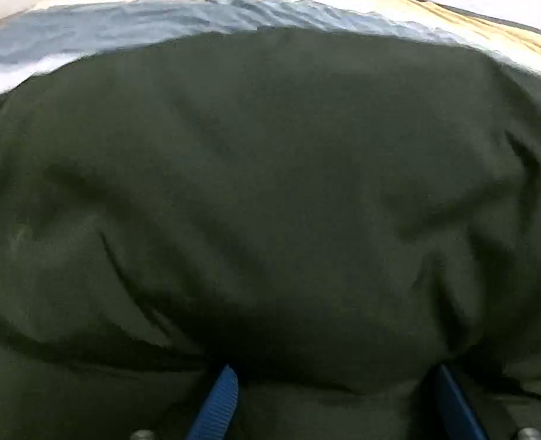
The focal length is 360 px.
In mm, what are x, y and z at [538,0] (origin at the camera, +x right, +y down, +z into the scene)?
(1094, -1047, 1065)

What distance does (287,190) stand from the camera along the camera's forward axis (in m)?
0.090

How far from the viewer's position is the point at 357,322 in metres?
0.088

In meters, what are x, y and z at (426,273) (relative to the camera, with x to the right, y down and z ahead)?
(0.040, 0.013, 0.088)

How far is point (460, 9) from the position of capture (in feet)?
2.749

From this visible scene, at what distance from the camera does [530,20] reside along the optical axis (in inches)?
33.63

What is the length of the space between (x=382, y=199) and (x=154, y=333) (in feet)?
0.237

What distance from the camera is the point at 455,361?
9.4cm

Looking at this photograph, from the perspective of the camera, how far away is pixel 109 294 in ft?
0.315

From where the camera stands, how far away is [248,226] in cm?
9.0

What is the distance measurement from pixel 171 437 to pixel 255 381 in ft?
0.129

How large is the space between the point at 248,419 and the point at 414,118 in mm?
97

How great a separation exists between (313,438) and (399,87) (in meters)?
0.102

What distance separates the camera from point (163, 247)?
93 mm

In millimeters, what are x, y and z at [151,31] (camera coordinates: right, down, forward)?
(-217, -327, 546)

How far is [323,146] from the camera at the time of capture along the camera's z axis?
9.0 cm

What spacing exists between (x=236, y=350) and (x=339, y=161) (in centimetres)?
5.8

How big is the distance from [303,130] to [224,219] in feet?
0.098
